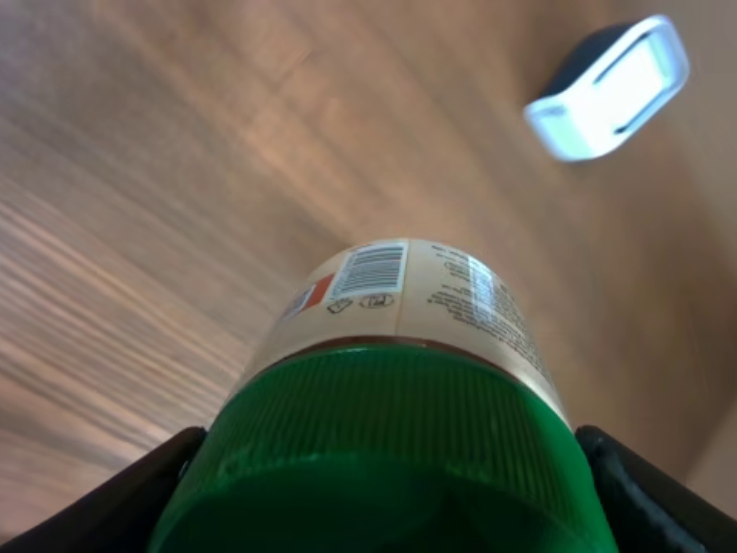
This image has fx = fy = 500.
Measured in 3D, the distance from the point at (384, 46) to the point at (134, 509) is 43.1 cm.
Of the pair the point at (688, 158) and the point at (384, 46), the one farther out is the point at (688, 158).
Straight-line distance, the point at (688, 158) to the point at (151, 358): 68.6 cm.
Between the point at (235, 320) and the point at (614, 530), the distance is 38.1 cm.
